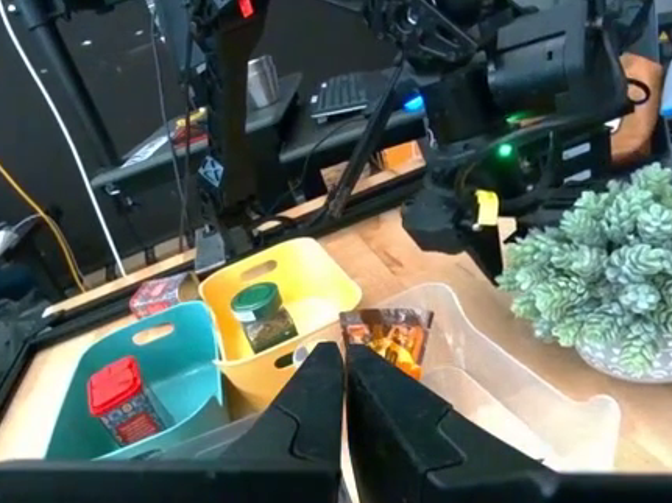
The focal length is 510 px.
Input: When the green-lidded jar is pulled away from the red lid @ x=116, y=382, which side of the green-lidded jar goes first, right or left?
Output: right
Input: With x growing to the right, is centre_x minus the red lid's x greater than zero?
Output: yes
